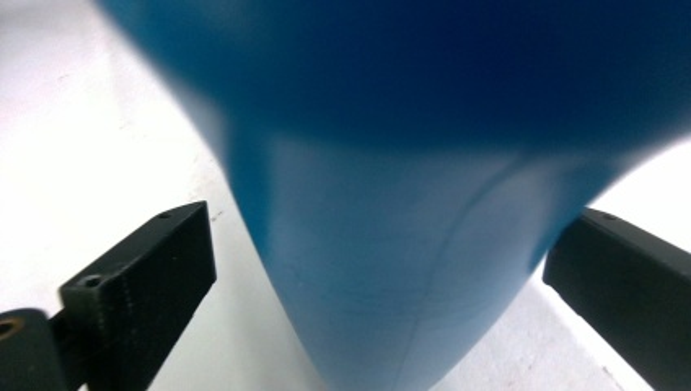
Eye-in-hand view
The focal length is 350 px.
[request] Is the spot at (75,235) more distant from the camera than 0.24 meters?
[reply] no
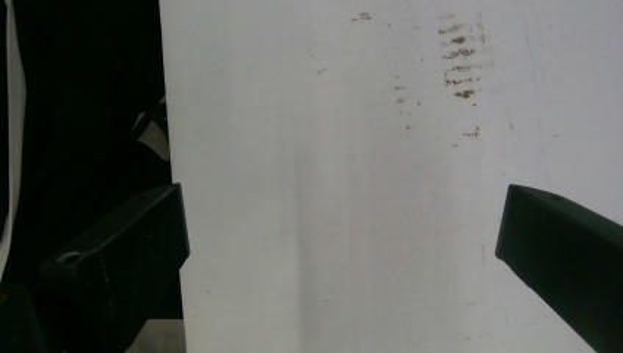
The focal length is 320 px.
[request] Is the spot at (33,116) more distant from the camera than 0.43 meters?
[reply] no
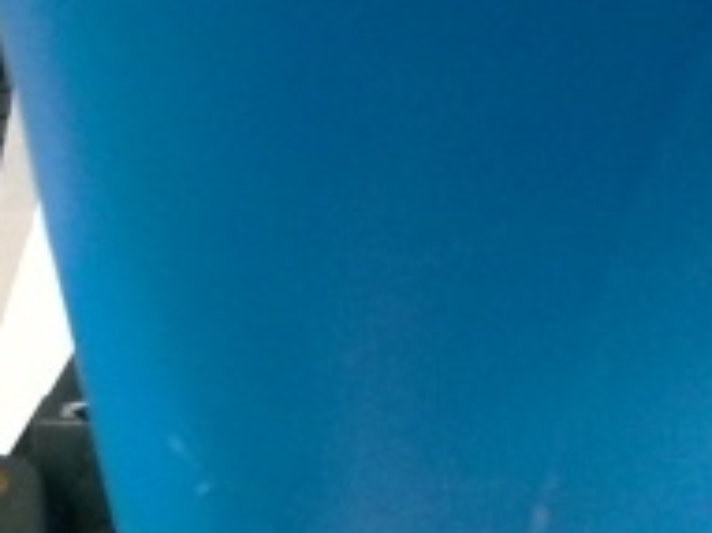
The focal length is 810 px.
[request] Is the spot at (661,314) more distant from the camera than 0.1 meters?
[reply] no
